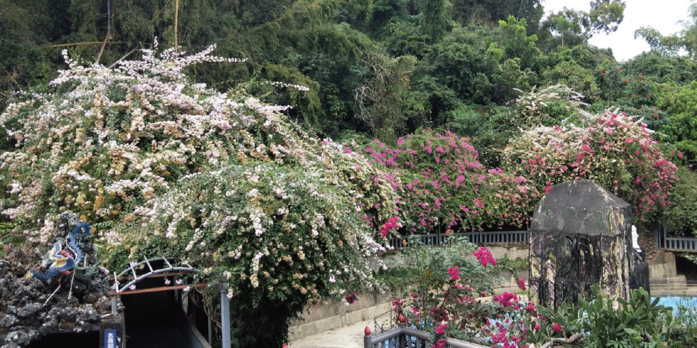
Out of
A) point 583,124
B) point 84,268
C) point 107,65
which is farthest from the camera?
point 583,124

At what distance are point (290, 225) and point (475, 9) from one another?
22486mm

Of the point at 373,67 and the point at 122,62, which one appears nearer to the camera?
the point at 122,62

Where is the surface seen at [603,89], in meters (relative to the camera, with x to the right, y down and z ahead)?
(8.34, -2.77, 18.52)

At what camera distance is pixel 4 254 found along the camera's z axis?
6285 mm

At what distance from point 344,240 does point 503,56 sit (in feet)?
51.1

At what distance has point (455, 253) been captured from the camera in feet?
20.3

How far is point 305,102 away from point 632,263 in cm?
906

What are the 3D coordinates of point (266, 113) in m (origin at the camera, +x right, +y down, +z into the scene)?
(-1.36, -1.00, 9.39)

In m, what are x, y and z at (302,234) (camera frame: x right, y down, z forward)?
(-0.53, 0.70, 6.56)

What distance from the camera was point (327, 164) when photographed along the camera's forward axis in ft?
31.7

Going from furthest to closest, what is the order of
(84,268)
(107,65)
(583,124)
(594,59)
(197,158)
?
(594,59), (583,124), (107,65), (197,158), (84,268)

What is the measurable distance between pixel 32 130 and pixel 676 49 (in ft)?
103

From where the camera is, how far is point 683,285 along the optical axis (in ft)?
44.4

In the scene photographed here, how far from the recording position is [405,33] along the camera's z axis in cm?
1975

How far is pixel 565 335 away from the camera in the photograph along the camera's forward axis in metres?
4.55

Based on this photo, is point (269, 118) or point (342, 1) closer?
point (269, 118)

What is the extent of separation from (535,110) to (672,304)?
261 inches

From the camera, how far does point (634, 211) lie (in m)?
14.2

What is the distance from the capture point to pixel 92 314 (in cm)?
492

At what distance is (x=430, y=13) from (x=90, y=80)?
1364cm

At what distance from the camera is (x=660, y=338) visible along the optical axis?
418 cm

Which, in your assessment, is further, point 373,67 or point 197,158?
point 373,67
